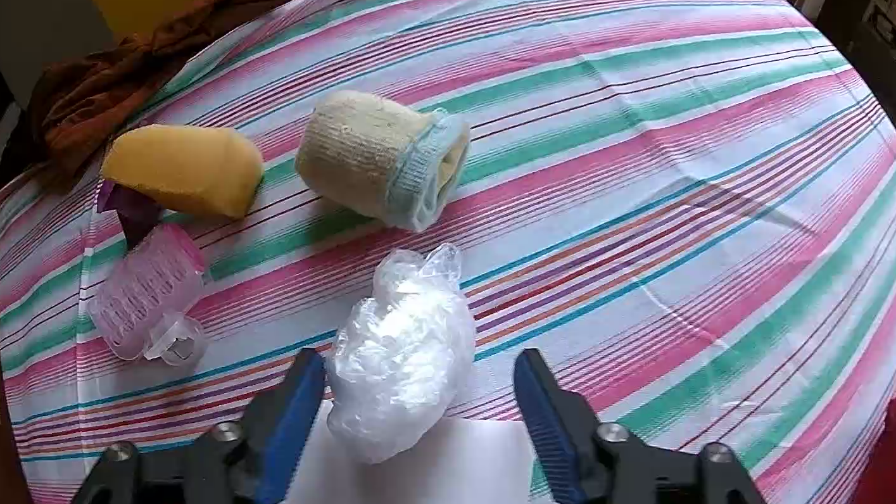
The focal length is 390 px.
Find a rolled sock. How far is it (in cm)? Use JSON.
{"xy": [376, 156], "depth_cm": 14.7}
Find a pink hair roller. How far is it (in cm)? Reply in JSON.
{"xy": [145, 290], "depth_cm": 14.9}
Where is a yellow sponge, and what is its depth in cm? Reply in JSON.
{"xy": [185, 170], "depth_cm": 14.6}
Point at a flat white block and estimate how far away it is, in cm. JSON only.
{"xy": [427, 499], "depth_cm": 10.8}
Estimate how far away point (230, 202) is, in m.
0.173
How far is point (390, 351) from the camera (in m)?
0.109
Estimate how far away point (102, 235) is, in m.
0.205
